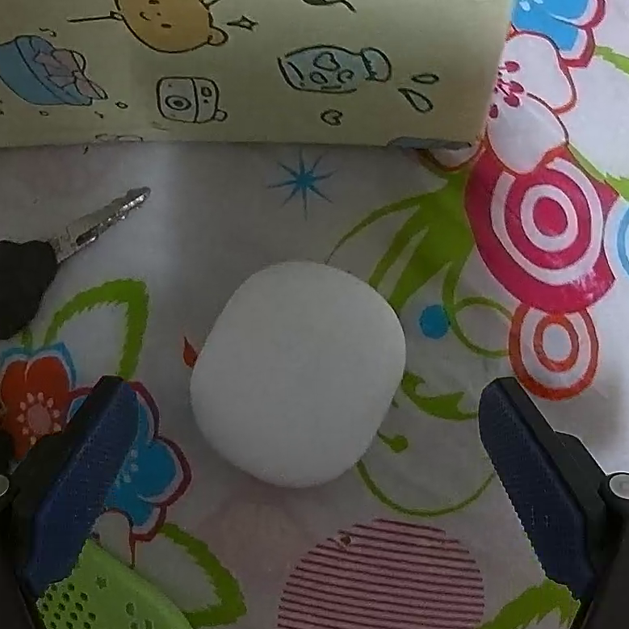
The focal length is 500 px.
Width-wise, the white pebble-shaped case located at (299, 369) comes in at 5 cm.
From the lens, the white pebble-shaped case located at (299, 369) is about 11 cm away.
